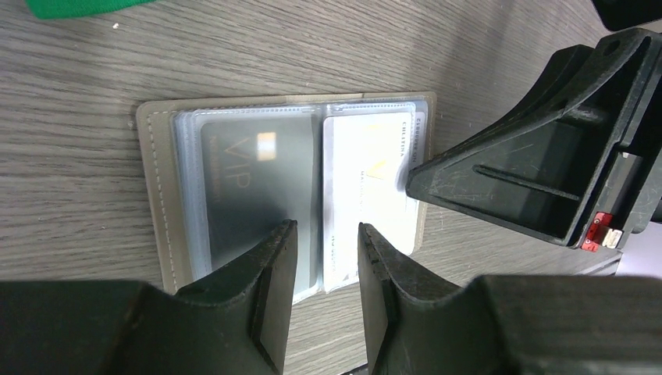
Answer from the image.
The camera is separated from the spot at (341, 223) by 167 millimeters.
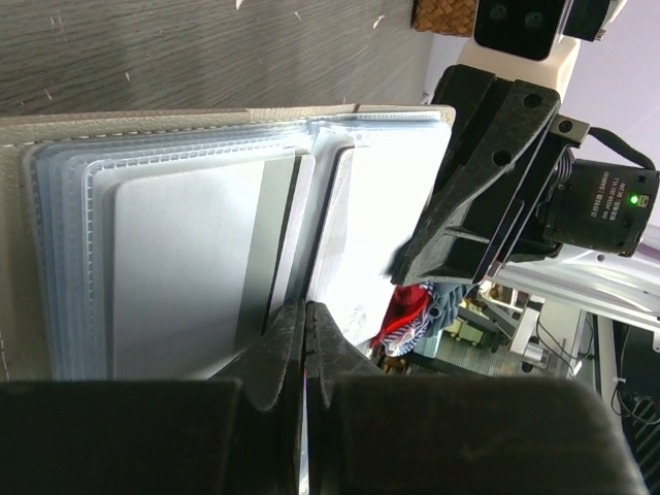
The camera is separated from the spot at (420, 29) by 517 millimeters.
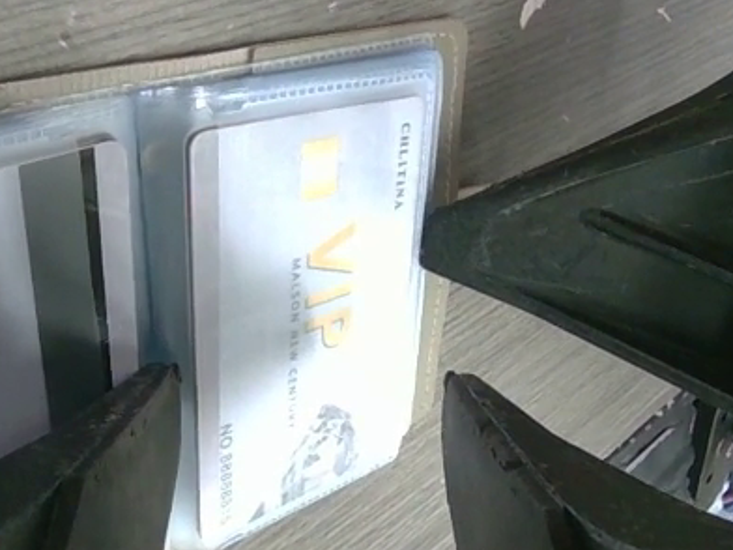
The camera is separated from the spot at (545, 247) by 169 millimeters.
